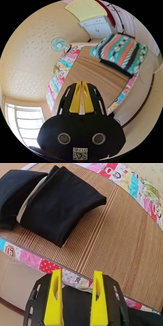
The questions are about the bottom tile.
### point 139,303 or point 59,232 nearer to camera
point 59,232

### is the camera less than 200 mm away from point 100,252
no

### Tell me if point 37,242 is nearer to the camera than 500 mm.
yes

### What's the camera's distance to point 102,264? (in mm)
366

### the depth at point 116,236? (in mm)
426

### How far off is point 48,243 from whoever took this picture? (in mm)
335

